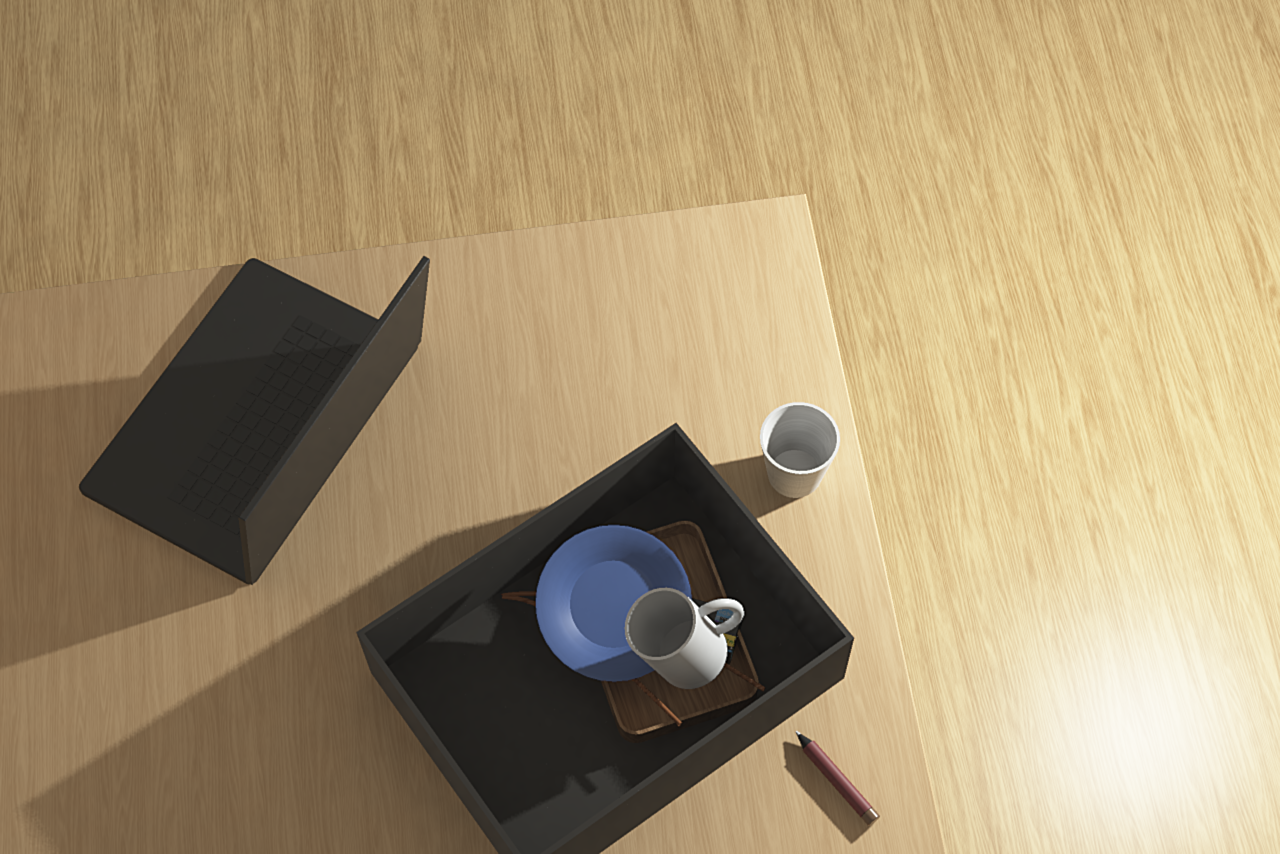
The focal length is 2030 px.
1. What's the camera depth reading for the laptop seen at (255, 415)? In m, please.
2.27 m
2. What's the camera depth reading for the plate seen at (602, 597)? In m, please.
2.11 m
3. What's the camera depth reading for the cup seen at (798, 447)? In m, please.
2.25 m
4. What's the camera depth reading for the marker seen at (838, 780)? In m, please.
2.07 m
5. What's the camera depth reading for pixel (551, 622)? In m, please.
2.09 m
